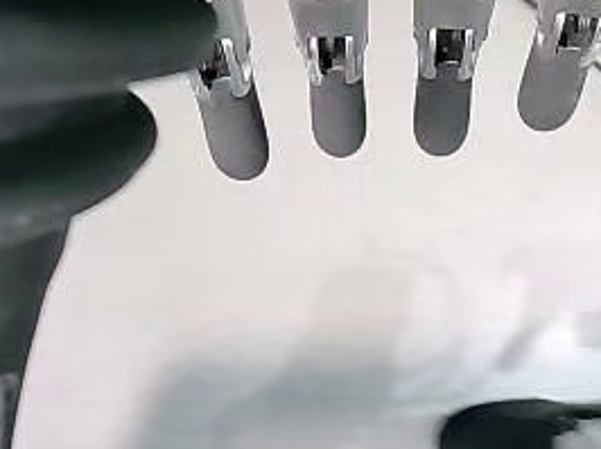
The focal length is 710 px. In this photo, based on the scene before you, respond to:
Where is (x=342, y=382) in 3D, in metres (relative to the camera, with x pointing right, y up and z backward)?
(0.038, -0.145, -0.646)

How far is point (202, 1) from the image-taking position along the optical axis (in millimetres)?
67

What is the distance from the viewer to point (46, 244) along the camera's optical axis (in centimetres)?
7.8

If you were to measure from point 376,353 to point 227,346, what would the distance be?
143mm

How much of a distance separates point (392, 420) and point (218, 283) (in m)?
0.208

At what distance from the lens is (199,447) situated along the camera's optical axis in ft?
2.216

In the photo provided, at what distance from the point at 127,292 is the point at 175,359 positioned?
0.080 m

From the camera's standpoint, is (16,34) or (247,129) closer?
(16,34)

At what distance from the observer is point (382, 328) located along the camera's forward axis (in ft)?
2.101

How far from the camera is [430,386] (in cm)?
62.5

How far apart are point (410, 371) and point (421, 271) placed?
9.1cm

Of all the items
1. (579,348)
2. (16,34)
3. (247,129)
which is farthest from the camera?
(579,348)

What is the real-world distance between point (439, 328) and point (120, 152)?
581 millimetres

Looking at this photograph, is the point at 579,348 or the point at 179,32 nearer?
the point at 179,32

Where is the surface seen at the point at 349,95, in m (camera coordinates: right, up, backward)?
(0.013, 0.032, -0.186)

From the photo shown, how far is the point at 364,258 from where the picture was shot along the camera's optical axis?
65.1 cm

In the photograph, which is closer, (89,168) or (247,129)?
(89,168)

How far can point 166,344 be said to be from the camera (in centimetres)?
69.3

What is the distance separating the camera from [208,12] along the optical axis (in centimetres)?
6.8

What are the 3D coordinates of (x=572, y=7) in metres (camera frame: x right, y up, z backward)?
(0.051, 0.041, -0.136)

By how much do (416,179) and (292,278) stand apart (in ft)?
0.479

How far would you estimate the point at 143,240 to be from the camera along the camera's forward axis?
708 millimetres

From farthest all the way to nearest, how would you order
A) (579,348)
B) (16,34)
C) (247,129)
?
(579,348) > (247,129) > (16,34)
